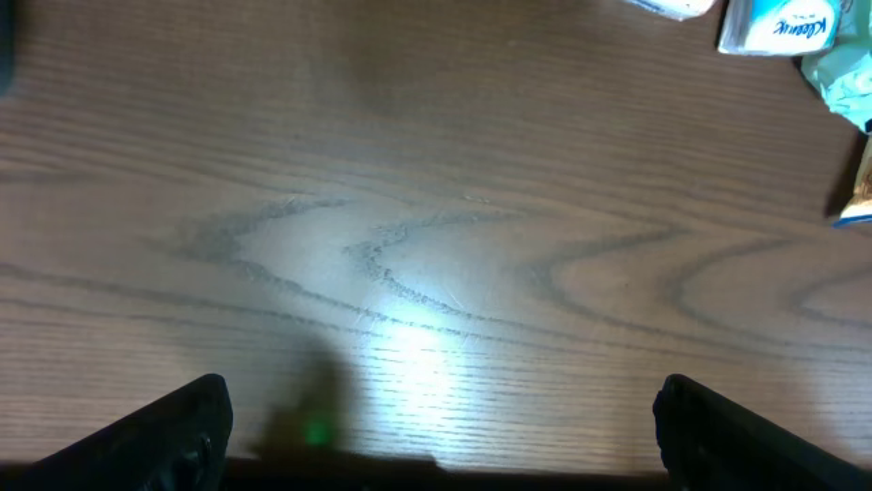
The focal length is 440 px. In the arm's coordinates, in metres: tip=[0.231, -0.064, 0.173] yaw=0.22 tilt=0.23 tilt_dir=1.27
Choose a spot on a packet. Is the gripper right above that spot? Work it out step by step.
Packet: at (773, 27)
Going straight down, the gripper lands at: (402, 223)
Error right in the image: about 0.195 m
Error up in the image: about 0.110 m
Image right, in the arm's axes = (cos(yaw), sin(yaw)) = (cos(0.22), sin(0.22)) = (0.976, 0.218)
Image up, in the arm's axes = (-sin(yaw), cos(yaw)) = (-0.218, 0.976)
Move = error right * image right + error up * image up = 0.195 * (0.976, 0.218) + 0.110 * (-0.218, 0.976) = (0.166, 0.150) m
Goal = tip + move = (0.231, -0.064) + (0.166, 0.150) = (0.397, 0.086) m
Length of the move = sqrt(0.166^2 + 0.150^2) = 0.224 m
Lined up (within 0.02 m)? 0.224 >= 0.02, so no
